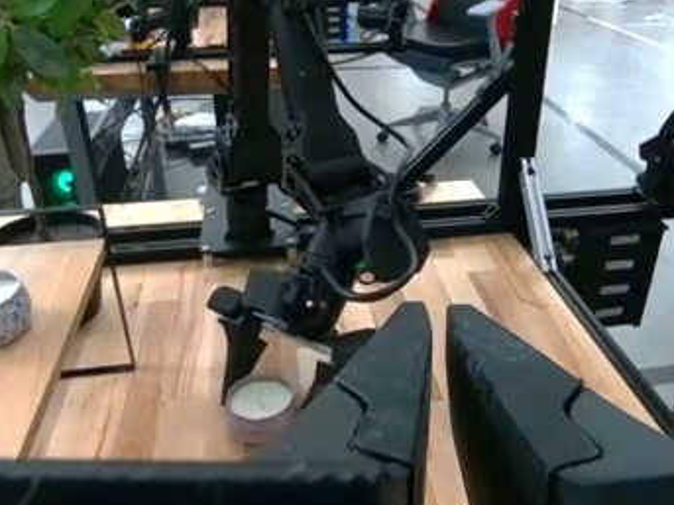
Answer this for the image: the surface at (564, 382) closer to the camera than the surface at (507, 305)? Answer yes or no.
Yes
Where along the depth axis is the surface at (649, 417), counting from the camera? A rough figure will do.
0.59 meters
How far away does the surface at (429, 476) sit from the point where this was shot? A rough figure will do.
0.53 meters
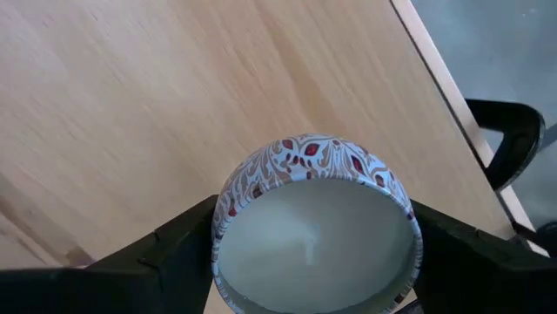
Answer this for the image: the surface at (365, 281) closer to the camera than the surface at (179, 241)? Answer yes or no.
No
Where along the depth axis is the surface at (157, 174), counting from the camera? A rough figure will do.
0.28 meters
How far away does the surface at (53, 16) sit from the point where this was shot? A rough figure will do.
0.24 meters
